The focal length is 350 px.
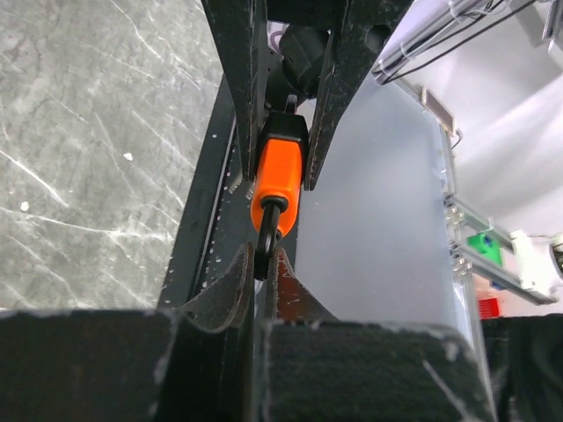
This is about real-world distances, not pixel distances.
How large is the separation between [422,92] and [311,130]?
85.5 cm

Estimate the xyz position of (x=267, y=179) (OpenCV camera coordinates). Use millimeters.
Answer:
(-5, -13, 137)

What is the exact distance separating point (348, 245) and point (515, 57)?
0.685 m

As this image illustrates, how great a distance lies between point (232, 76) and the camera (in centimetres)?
12.6

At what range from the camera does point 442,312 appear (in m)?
0.612

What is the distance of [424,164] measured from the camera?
75.9cm

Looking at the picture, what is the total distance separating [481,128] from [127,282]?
1.044 m

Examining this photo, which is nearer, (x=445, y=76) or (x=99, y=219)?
(x=99, y=219)

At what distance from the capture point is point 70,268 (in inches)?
11.78

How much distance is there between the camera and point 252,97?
13.2 cm

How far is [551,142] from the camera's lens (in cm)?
101.0

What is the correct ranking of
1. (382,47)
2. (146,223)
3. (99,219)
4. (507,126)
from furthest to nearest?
(507,126)
(146,223)
(99,219)
(382,47)

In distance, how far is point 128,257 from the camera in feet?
1.086

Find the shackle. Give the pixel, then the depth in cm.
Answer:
[268, 230], 13.2 cm

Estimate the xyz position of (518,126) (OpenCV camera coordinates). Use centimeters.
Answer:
(68.1, -24.9, 97.3)

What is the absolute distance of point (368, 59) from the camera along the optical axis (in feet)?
0.382

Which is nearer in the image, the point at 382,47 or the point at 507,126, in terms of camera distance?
the point at 382,47

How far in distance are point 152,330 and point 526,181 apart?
139.8cm
